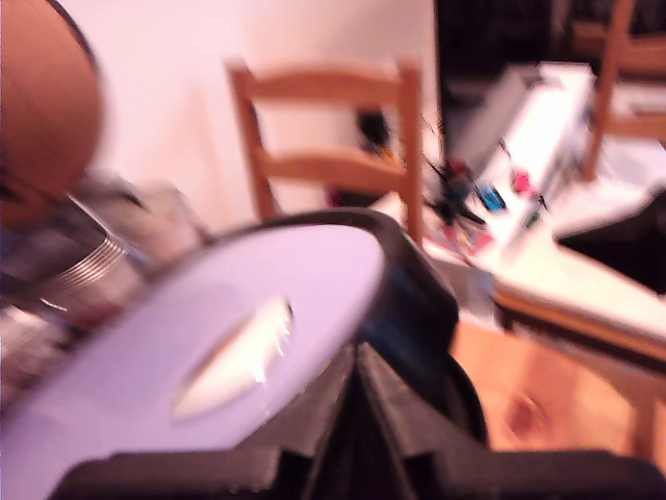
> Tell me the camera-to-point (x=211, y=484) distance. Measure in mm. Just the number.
54
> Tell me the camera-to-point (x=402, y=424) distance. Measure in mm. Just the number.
87
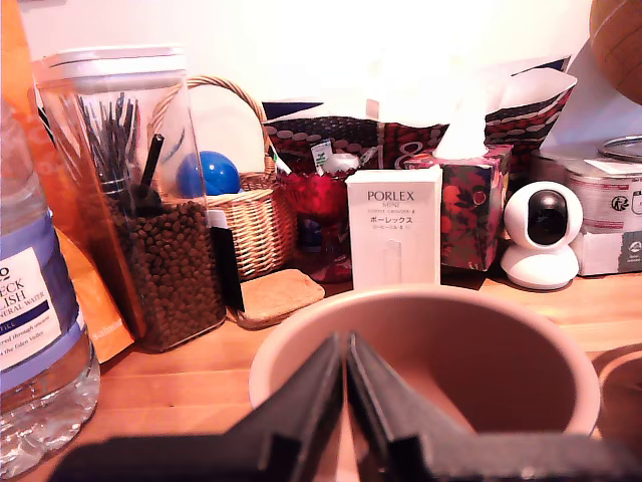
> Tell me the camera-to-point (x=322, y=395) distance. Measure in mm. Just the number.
94
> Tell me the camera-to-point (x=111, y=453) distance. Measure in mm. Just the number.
56
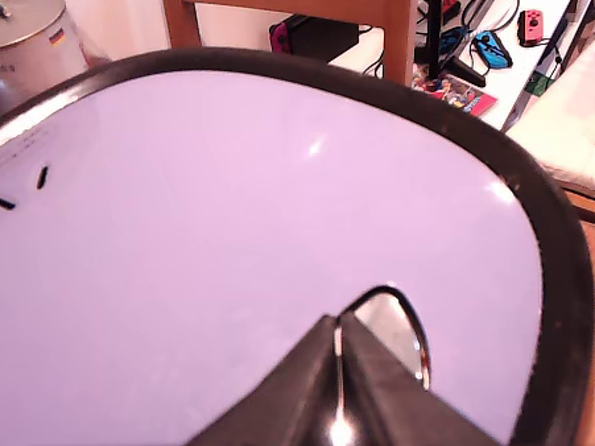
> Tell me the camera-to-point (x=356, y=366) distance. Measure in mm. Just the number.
105
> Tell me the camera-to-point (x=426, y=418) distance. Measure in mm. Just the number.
87
